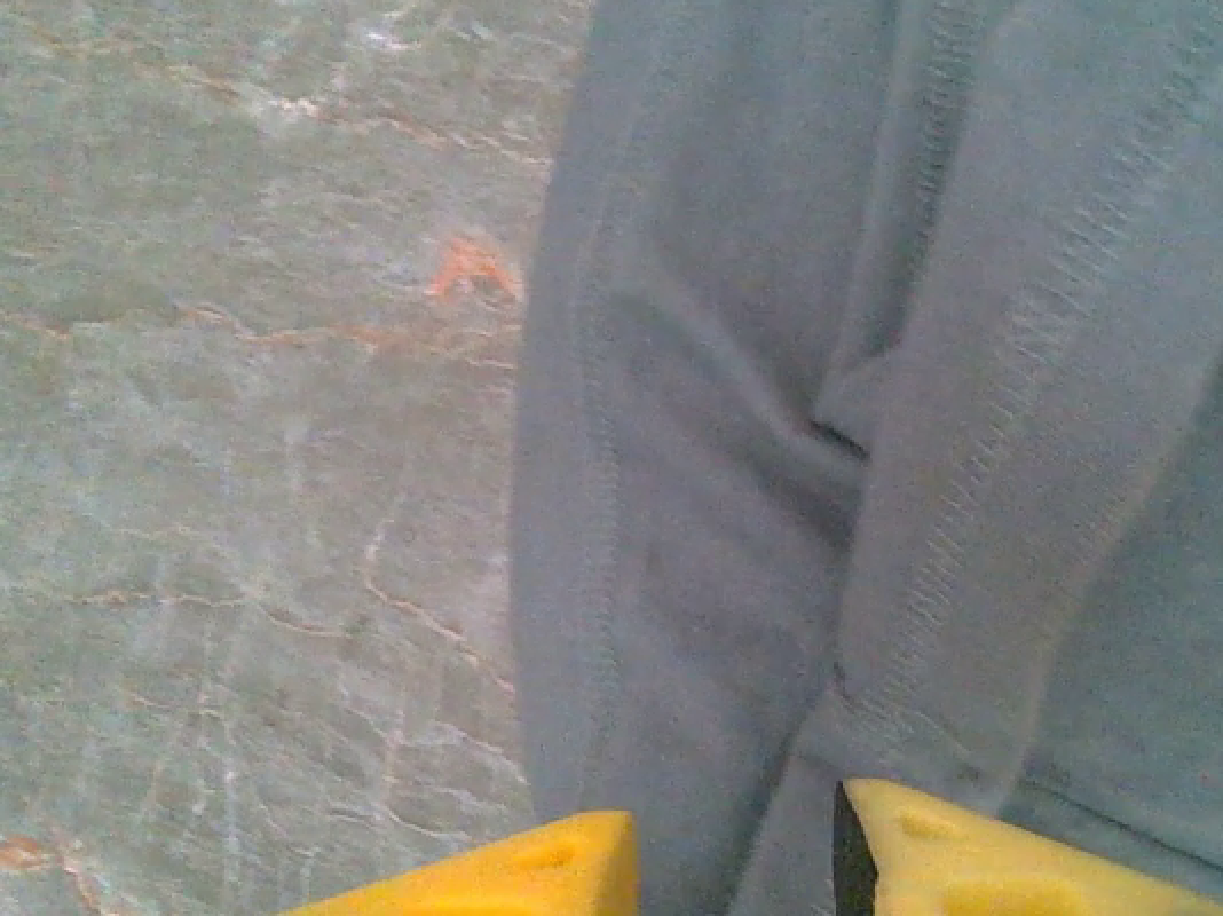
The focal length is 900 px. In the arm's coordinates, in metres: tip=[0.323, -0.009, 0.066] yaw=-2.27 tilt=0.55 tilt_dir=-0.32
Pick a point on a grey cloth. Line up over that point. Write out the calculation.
Grey cloth: pixel (940, 511)
Spot straight below the gripper: (808, 732)
Error right in the picture ≈ 0.021 m
Error up in the picture ≈ 0.034 m
Picture right, in the arm's axes = (cos(yaw), sin(yaw)) = (cos(-2.27), sin(-2.27)) = (-0.644, -0.765)
Picture up, in the arm's axes = (-sin(yaw), cos(yaw)) = (0.765, -0.644)
Move = error right · picture right + error up · picture up = 0.021 · (-0.644, -0.765) + 0.034 · (0.765, -0.644) = (0.012, -0.038) m
Goal = tip + move = (0.323, -0.009) + (0.012, -0.038) = (0.335, -0.047) m
Distance to move = √(0.012² + (-0.038)²) = 0.040 m
Lined up already (within 0.02 m)? 0.040 ≥ 0.02, so no
